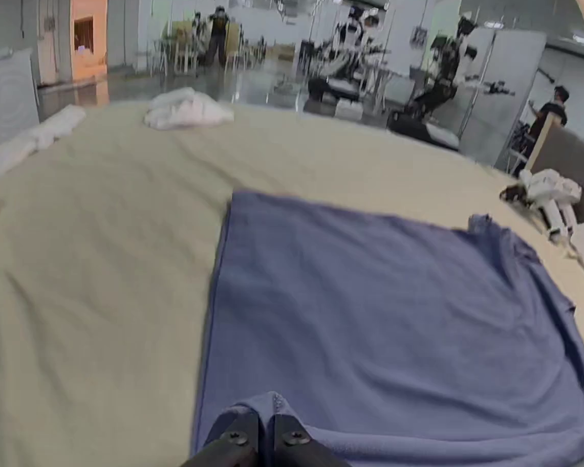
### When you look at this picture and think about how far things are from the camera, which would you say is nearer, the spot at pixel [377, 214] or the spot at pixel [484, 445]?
The spot at pixel [484, 445].

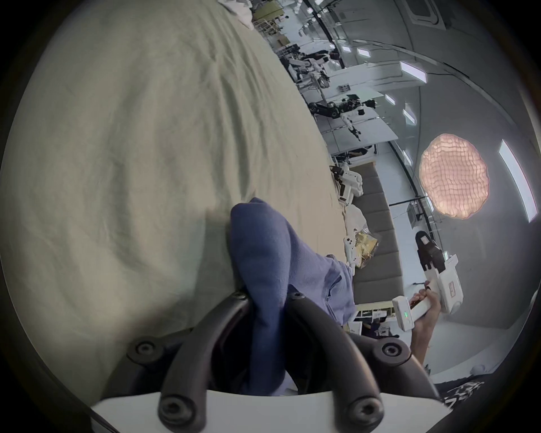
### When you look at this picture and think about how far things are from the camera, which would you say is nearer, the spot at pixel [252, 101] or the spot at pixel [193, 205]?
The spot at pixel [193, 205].

